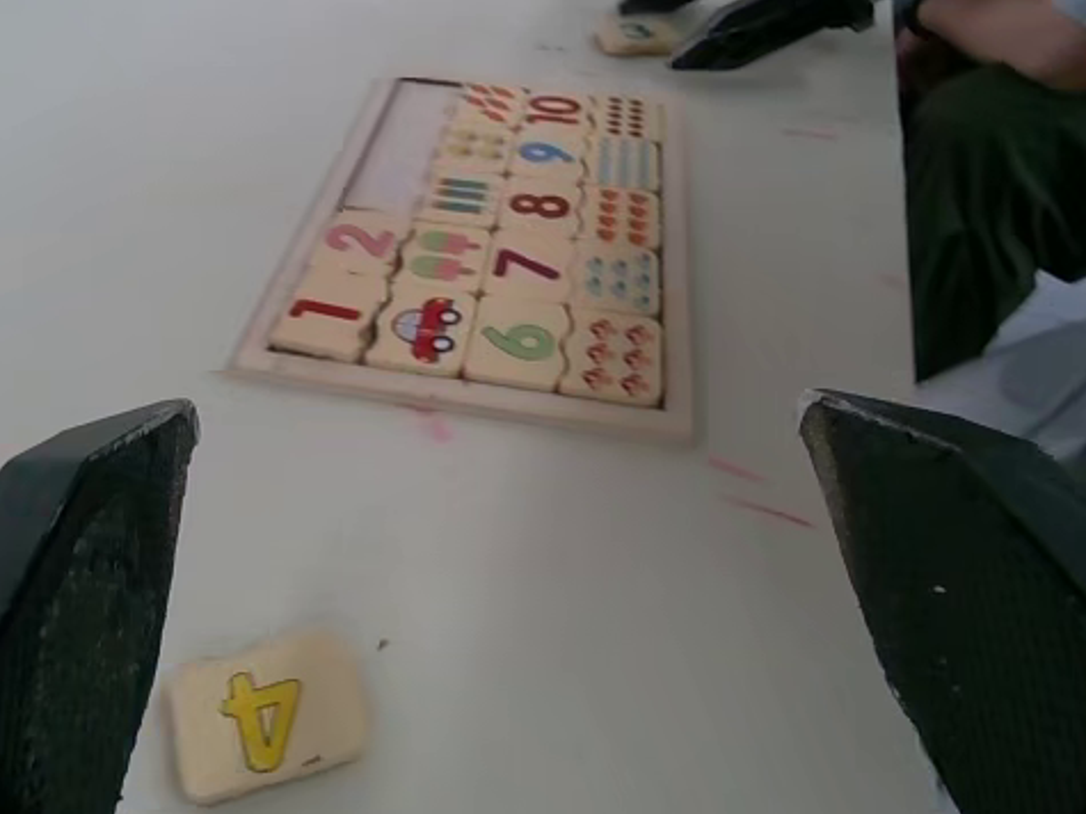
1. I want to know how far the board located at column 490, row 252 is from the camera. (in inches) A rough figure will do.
12
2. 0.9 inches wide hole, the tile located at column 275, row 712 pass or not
No.
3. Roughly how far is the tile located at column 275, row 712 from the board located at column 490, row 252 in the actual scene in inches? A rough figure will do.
6
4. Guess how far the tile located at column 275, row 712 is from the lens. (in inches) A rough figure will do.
7
